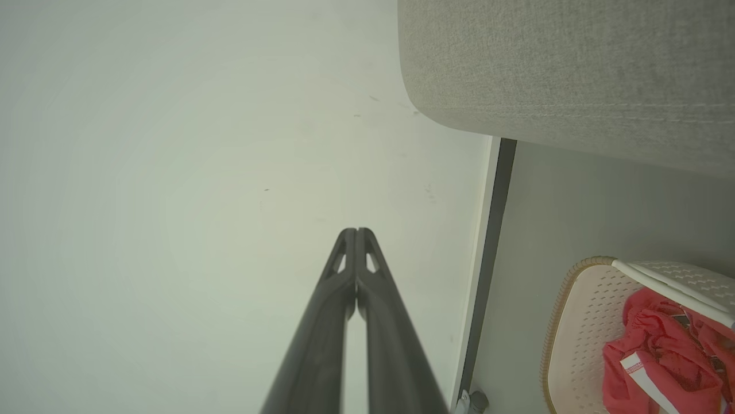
depth of the clothing at (661, 350) (inches) = 12.8
real distance the clothing at (661, 350) to the spot at pixel (344, 84) (inches) = 25.5
point-to-point distance the spot at pixel (587, 178)–the spot at pixel (669, 313) (inches) = 9.9
the spot at pixel (587, 178) depth (from camera) (inches) = 19.5
distance camera to the spot at pixel (669, 313) (inches) = 13.5
